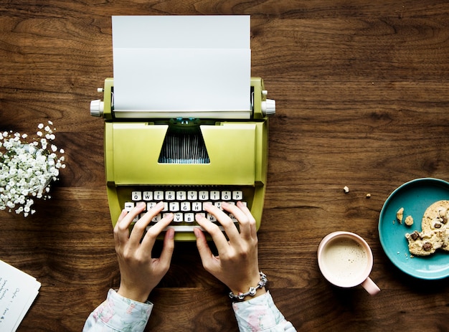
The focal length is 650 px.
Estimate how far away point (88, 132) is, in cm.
114.7
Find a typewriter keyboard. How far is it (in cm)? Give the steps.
Pixel: (183, 205)
Endpoints: (124, 206), (244, 202)
Apparent span = √((244 − 124)² + (206 − 202)²) = 120 px
Real span ≈ 19.5 cm
Depth = focal length × real span ÷ apparent span = 650 × 19.5 ÷ 120 = 105.6 cm
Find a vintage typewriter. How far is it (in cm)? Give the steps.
Pixel: (185, 158)
Endpoints: (105, 159), (267, 155)
Apparent span = √((267 − 105)² + (159 − 155)²) = 162 px
Real span ≈ 25.7 cm
Depth = focal length × real span ÷ apparent span = 650 × 25.7 ÷ 162 = 103.1 cm
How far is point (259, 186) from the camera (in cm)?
106.8
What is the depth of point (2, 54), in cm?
114.3
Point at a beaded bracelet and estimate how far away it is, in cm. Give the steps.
Pixel: (251, 288)
Endpoints: (231, 297), (267, 279)
Apparent span = √((267 − 231)² + (297 − 279)²) = 40 px
Real span ≈ 6.9 cm
Depth = focal length × real span ÷ apparent span = 650 × 6.9 ÷ 40 = 112.1 cm
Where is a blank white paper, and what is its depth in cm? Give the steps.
Pixel: (181, 63)
Endpoints: (114, 63), (250, 63)
Apparent span = 250 − 114 = 136 px
Real span ≈ 21.0 cm
Depth = focal length × real span ÷ apparent span = 650 × 21.0 ÷ 136 = 100.4 cm
